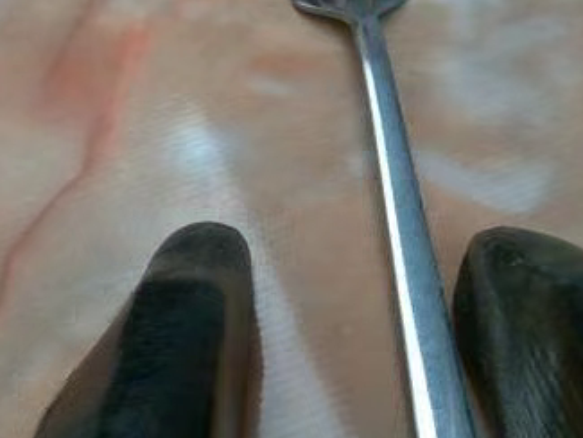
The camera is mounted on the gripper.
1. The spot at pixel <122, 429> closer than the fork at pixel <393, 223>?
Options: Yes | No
Yes
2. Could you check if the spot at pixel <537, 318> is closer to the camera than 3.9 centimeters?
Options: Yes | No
No
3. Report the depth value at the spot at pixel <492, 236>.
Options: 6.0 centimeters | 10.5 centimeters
10.5 centimeters
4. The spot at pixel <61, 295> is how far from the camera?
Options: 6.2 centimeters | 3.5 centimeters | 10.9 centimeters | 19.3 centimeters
10.9 centimeters
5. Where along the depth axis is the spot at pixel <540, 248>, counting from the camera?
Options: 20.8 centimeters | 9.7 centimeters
9.7 centimeters
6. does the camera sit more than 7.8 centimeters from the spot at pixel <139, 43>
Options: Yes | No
Yes
